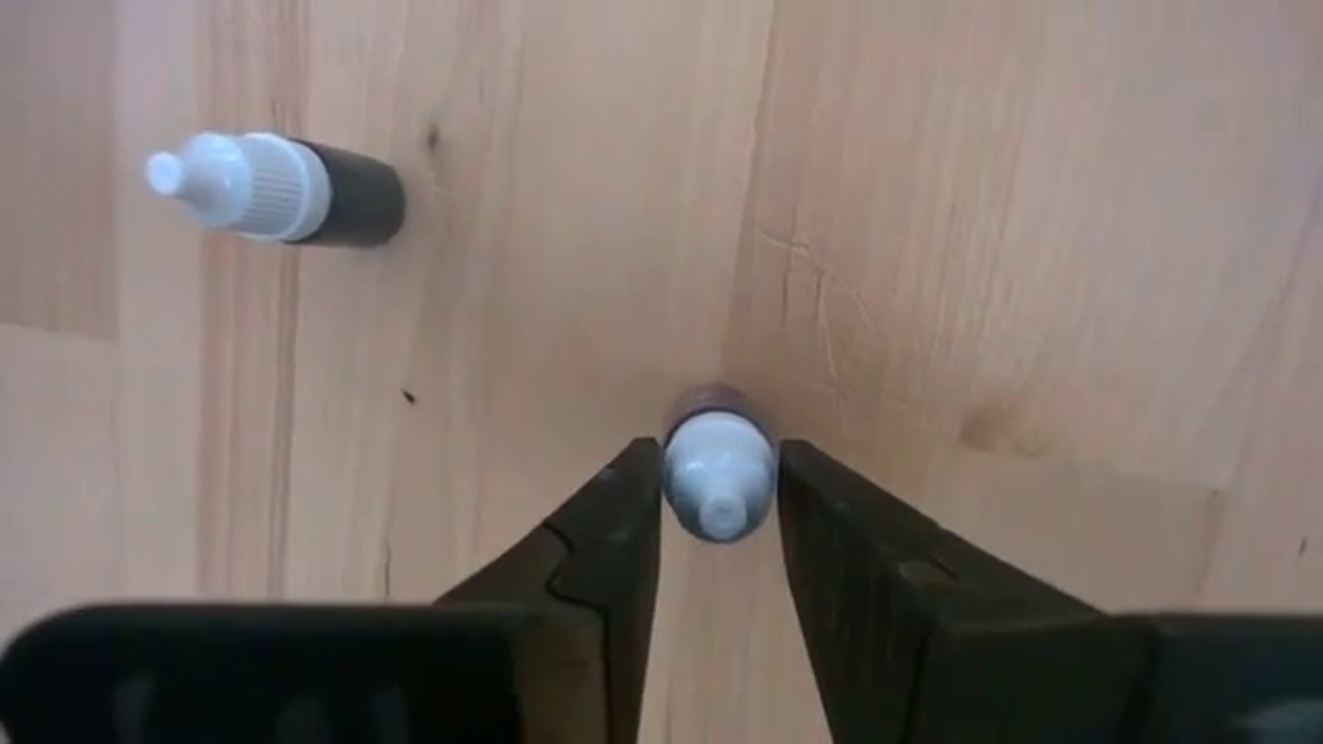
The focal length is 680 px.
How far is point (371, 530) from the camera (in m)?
0.153
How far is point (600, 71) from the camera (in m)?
0.129
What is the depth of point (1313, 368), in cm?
11.5
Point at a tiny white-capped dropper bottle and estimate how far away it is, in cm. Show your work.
Location: (273, 187)
Edge pixels: (269, 238), (281, 135)
Size in pixels = √((281 - 269)² + (238 - 135)²) = 104 px
True size ≈ 1.7 cm
Depth = focal length · true size / size in pixels = 680 · 1.7 / 104 = 11.1 cm
